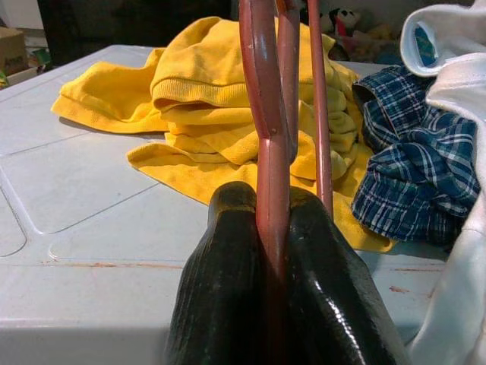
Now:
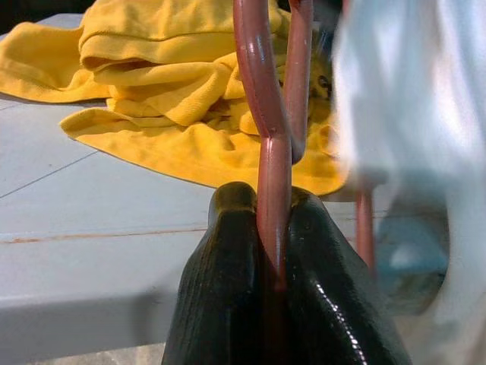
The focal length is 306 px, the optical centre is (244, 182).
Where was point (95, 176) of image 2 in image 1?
[158, 207]
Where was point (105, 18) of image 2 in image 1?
[176, 64]
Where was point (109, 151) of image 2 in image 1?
[169, 184]
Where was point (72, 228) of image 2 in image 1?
[142, 257]
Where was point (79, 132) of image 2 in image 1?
[142, 163]
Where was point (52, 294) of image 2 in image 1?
[130, 319]
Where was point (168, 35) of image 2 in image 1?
[230, 82]
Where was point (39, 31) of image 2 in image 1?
[112, 69]
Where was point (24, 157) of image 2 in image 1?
[96, 184]
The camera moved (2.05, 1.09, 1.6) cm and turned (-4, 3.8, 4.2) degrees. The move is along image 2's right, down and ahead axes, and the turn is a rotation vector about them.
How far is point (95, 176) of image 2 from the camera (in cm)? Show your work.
Match in image 1: (158, 207)
Lens distortion: small
Corrected for the turn = (158, 207) rotated by (4, -3.8, -4.2) degrees = (137, 193)
Shift in x = 137 - 95 = 42 px
Pixels from centre = 137 - 244 = -107 px
Depth = (focal length * move right - pixels from centre * move ahead) / shift = (306 * 2.05 - (-107) * 1.6) / 42 = (627.3 - (-171.2)) / 42 = 798.5 / 42 = 19.0 cm
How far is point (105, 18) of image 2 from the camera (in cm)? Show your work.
Match in image 1: (176, 64)
Lens distortion: small
Corrected for the turn = (176, 64) rotated by (4, -3.8, -4.2) degrees = (142, 43)
Shift in x = 142 - 105 = 37 px
Pixels from centre = 142 - 244 = -102 px
Depth = (focal length * move right - pixels from centre * move ahead) / shift = (306 * 2.05 - (-102) * 1.6) / 37 = (627.3 - (-163.2)) / 37 = 790.5 / 37 = 21.4 cm
